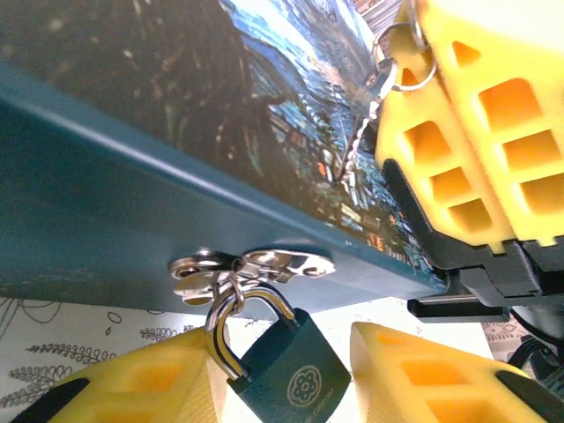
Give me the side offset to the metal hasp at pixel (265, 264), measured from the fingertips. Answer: 0.5 cm left
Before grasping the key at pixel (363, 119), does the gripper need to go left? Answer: No
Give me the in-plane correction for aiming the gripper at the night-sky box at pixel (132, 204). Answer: 2.2 cm left / 5.3 cm up
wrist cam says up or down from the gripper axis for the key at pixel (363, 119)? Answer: Up
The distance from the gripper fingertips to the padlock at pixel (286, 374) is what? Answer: ~1.4 cm
